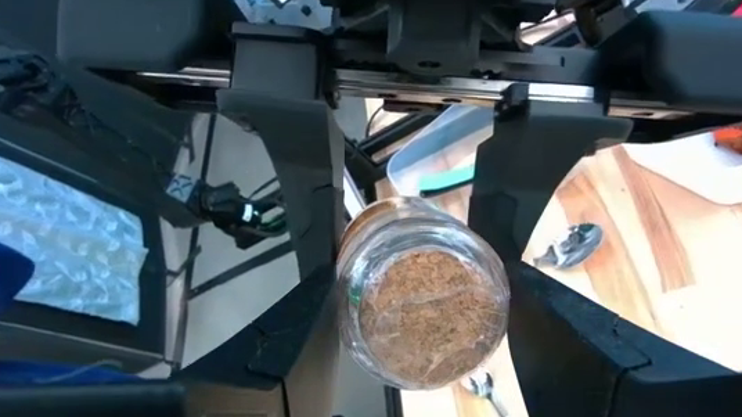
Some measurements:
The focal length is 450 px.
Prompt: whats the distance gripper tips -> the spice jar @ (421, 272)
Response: 0.6 in

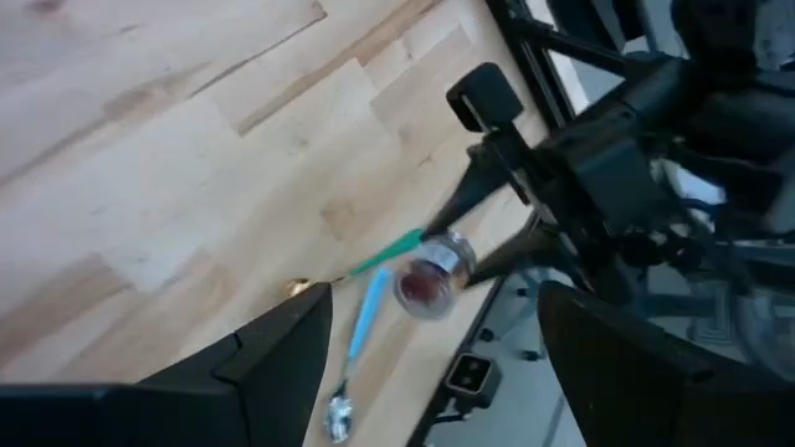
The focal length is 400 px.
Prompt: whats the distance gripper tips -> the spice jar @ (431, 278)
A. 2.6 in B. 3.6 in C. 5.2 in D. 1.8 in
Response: C.

